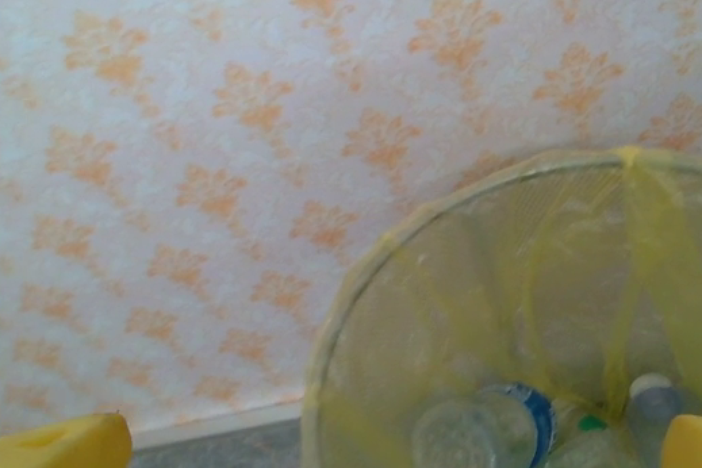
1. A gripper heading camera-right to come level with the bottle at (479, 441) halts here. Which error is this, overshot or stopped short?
stopped short
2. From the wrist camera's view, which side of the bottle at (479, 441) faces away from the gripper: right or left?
right
